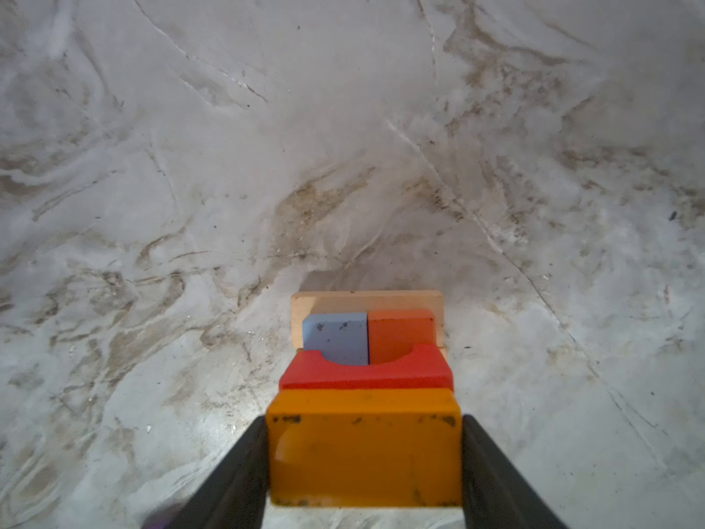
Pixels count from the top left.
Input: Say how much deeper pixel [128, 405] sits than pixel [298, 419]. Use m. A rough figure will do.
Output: 0.09m
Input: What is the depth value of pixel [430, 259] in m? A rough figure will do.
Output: 0.15m
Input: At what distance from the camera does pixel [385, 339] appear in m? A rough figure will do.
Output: 0.13m
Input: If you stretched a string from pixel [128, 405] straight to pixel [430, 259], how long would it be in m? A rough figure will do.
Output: 0.18m
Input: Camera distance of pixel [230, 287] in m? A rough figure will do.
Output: 0.16m
